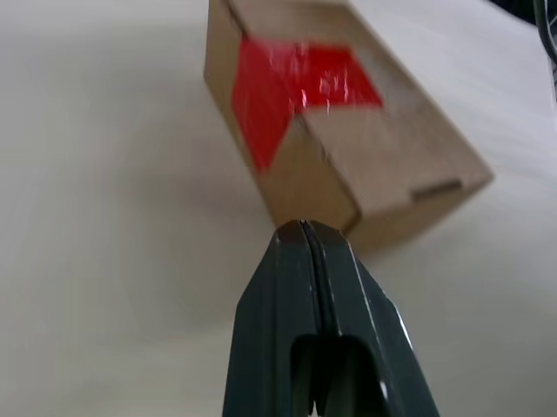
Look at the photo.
In this image, the depth of point <235, 44> is roughly seventeen centimetres.
In the real scene, point <336, 178> and point <393, 79> are separated by eight centimetres, point to point.
The picture puts point <336, 178> at a depth of thirteen centimetres.
Depth comparison of point <393, 79> and point <391, 127>: the farther is point <393, 79>.
